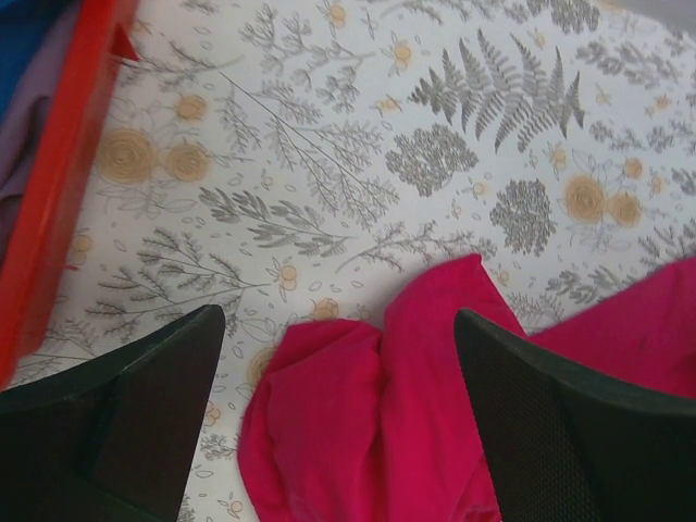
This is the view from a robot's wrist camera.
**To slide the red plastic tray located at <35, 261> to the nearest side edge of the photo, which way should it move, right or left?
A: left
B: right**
A: left

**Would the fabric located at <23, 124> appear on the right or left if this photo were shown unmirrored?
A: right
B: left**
B: left

